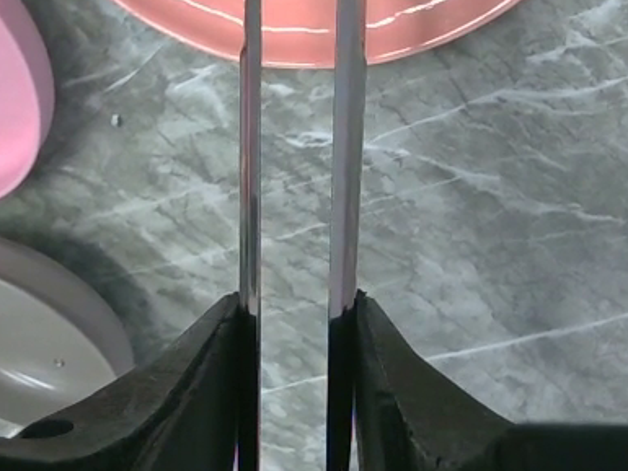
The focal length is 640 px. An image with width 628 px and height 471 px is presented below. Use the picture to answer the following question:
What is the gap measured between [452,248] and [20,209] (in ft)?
0.589

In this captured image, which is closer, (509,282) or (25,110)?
(25,110)

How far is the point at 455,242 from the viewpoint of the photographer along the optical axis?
0.834 feet

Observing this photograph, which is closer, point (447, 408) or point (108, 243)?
point (447, 408)

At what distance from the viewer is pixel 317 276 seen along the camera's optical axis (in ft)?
0.881

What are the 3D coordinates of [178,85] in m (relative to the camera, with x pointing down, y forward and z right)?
(-0.055, 0.237, -0.050)

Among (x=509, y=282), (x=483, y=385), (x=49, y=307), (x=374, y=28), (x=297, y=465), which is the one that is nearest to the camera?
(x=374, y=28)

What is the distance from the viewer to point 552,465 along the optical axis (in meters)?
0.032

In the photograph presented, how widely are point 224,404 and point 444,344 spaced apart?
7.22 inches

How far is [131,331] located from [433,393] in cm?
22.8

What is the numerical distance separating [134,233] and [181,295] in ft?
0.112

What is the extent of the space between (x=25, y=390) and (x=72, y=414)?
0.258 metres

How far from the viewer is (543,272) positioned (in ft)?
0.841

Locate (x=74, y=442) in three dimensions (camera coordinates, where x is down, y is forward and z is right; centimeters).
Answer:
(2.2, 6.8, -2.5)

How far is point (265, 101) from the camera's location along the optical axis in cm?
23.6

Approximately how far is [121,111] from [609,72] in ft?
0.580

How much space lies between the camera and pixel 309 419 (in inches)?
12.06

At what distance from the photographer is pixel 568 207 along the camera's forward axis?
24.2 cm

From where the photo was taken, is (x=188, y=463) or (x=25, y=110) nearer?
(x=188, y=463)

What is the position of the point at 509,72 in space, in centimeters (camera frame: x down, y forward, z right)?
(-5.7, 22.2, 6.8)

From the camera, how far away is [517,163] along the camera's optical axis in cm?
23.6

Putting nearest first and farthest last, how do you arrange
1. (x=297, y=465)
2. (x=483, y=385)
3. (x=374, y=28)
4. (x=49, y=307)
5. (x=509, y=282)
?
(x=374, y=28), (x=49, y=307), (x=509, y=282), (x=483, y=385), (x=297, y=465)

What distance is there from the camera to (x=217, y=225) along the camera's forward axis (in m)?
0.262
